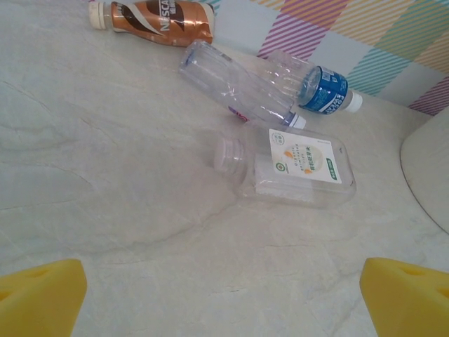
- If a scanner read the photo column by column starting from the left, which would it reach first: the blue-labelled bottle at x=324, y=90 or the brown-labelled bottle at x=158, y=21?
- The brown-labelled bottle
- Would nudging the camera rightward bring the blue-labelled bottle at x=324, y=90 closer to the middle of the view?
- Yes
